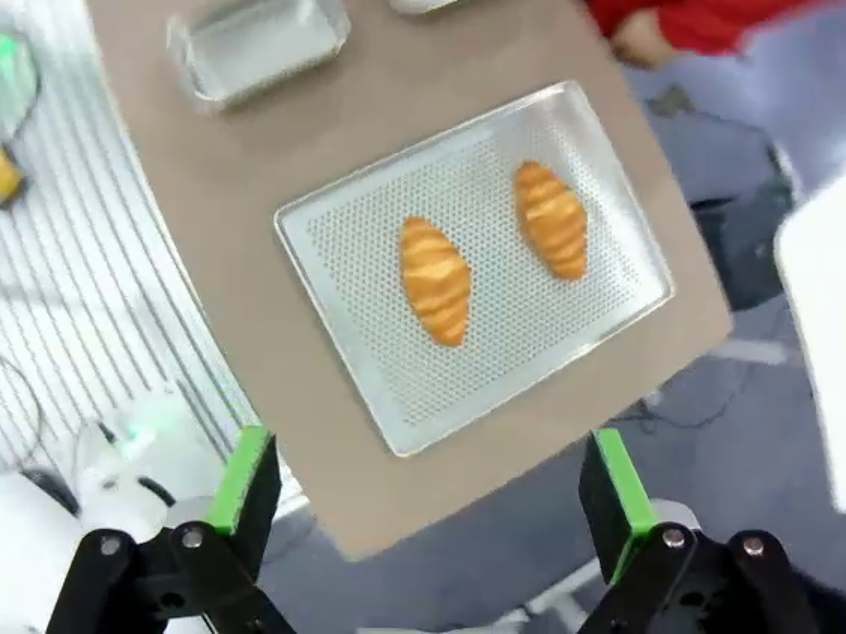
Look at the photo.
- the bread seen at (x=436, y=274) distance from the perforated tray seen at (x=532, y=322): 145 mm
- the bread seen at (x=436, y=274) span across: 71 mm
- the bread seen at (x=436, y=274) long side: 120 mm
